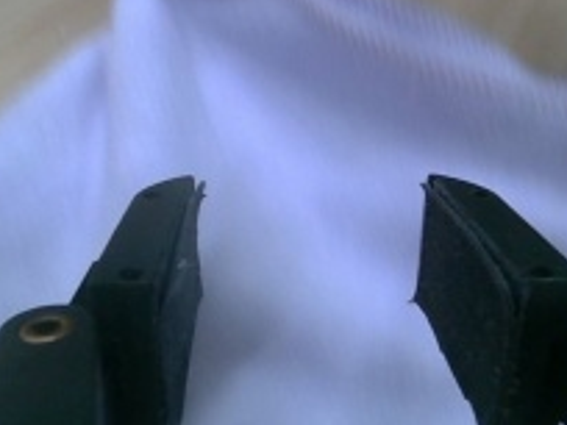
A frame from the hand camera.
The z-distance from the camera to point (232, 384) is 6.5 inches.
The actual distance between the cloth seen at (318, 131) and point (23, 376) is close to 6.8 inches.
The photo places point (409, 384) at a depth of 7.1 inches.
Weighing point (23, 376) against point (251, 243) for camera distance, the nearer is point (23, 376).
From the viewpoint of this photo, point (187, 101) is 8.2 inches away.
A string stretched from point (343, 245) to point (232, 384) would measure 2.3 inches.
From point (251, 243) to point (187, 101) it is 2.3 inches.
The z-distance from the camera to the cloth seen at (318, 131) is 8.6 inches.
